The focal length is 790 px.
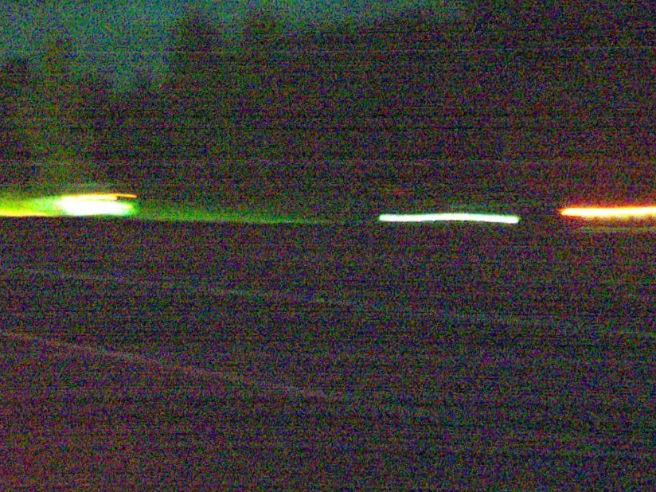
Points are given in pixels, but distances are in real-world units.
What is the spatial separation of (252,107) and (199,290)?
29.3 metres

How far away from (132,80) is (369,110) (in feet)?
126

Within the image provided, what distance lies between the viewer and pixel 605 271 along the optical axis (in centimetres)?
953

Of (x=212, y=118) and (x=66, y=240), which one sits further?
(x=212, y=118)

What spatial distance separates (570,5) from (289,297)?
23302mm

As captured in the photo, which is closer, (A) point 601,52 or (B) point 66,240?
(B) point 66,240

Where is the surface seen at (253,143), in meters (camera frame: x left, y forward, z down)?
(3.78, 40.18, -5.02)

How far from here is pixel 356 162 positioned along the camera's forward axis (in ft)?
123

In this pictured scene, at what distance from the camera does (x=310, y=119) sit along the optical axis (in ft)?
131

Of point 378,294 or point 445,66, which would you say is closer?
point 378,294

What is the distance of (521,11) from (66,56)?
28.2 m

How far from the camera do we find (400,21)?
3604 centimetres

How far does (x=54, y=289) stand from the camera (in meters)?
11.0

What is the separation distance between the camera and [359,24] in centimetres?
3624

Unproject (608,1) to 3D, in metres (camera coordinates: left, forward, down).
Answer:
(-9.69, 29.72, -8.41)

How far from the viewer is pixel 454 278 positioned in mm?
10330

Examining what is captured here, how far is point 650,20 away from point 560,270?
25528 mm

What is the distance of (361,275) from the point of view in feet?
36.1

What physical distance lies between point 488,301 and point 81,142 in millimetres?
42486

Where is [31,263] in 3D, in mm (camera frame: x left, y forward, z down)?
(5570, 14358, 358)

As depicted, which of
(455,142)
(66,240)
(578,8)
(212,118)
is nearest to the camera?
(66,240)

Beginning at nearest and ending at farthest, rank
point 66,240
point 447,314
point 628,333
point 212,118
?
point 628,333, point 447,314, point 66,240, point 212,118

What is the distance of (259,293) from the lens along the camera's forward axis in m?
10.7
